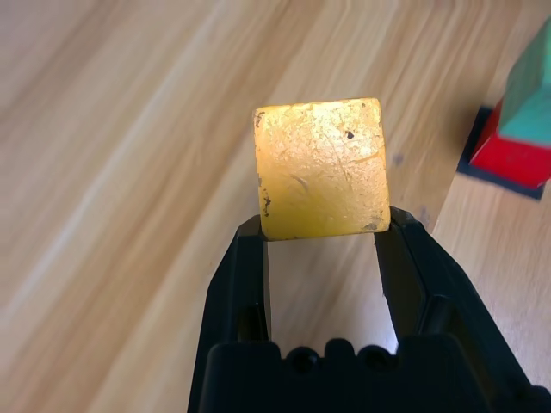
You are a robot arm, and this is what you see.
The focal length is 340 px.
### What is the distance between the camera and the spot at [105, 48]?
29.2 centimeters.

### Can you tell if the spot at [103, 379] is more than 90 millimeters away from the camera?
Yes.

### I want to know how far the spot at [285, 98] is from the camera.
About 24.9 centimeters from the camera.

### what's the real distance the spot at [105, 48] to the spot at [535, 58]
Close to 30.8 centimeters.

